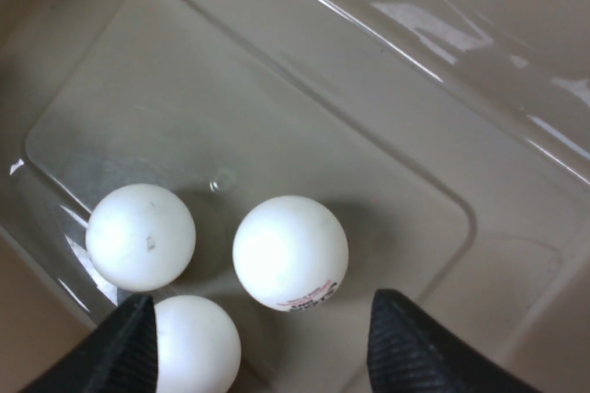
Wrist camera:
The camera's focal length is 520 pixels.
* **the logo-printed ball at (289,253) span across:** 38mm
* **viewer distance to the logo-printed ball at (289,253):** 169mm
